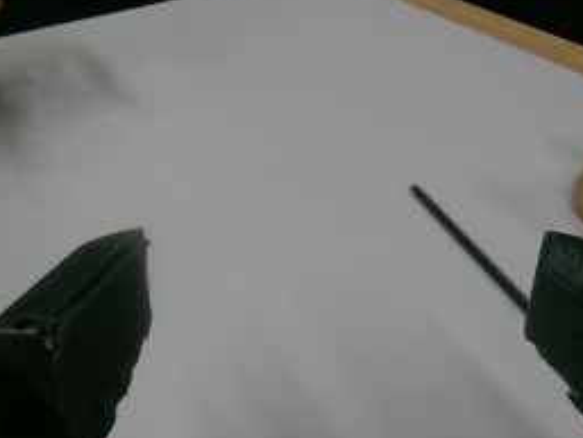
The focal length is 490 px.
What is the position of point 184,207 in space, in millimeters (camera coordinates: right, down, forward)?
(-67, -7, 309)

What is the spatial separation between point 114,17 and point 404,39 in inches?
12.79

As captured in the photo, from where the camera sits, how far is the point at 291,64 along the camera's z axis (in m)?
0.450

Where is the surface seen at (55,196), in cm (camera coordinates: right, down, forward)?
(-15.5, -1.5, 32.3)

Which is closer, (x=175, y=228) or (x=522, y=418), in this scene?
(x=522, y=418)

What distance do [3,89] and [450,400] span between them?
1.458 feet

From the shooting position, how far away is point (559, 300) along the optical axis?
83mm

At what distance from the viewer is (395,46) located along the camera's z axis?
18.50 inches

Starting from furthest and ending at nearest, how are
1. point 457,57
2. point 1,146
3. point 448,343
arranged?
point 457,57 > point 1,146 > point 448,343

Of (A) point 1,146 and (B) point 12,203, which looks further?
(A) point 1,146

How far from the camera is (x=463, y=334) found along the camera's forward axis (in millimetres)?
231

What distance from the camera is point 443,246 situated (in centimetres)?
27.5

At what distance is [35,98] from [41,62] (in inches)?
2.96

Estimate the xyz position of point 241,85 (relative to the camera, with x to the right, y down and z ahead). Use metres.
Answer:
(-0.043, -0.115, 0.427)

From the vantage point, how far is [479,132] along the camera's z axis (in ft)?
1.170

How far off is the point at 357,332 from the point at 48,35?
0.483m

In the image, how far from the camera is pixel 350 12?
21.20 inches

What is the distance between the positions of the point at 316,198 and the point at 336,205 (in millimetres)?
14

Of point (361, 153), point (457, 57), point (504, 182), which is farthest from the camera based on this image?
point (457, 57)

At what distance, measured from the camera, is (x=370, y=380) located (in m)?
0.216

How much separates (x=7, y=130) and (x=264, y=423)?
0.321 metres

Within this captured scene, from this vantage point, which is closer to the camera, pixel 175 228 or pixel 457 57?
pixel 175 228

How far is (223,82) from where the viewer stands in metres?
0.431
